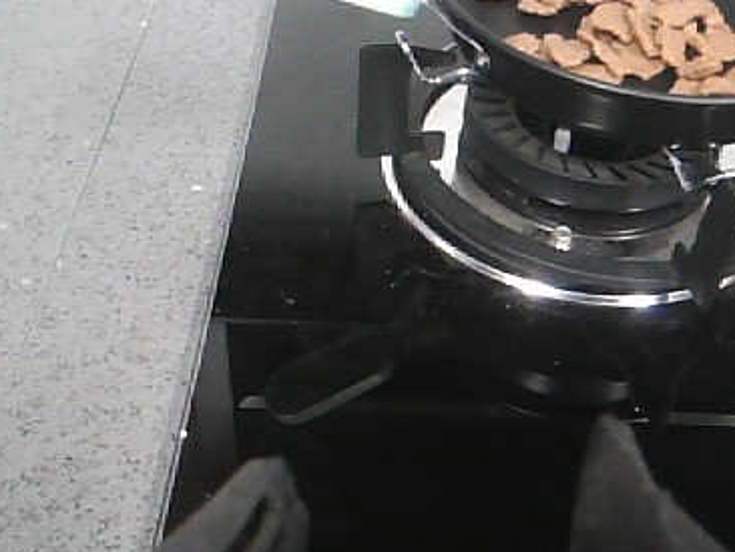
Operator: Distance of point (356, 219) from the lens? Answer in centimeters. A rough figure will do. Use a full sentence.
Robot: The estimated depth of point (356, 219) from the camera is 40 centimetres.
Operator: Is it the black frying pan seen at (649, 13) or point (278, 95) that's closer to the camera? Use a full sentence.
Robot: Out of the black frying pan seen at (649, 13) and point (278, 95), closest to the camera is the black frying pan seen at (649, 13).
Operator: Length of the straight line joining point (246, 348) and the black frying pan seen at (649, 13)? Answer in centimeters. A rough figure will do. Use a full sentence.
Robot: The direct distance between point (246, 348) and the black frying pan seen at (649, 13) works out to 20 centimetres.
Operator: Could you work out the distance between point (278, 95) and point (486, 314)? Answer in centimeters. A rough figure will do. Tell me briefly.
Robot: Between point (278, 95) and point (486, 314), the distance is 17 centimetres.
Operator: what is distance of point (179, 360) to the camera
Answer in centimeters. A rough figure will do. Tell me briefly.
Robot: The depth at point (179, 360) is 35 centimetres.
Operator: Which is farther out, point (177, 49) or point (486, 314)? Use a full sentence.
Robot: Comparing how far point (177, 49) and point (486, 314) are from the camera, the farther is point (177, 49).
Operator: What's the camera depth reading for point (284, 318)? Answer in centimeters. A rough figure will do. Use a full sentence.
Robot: From where the picture was taken, point (284, 318) is about 36 centimetres away.
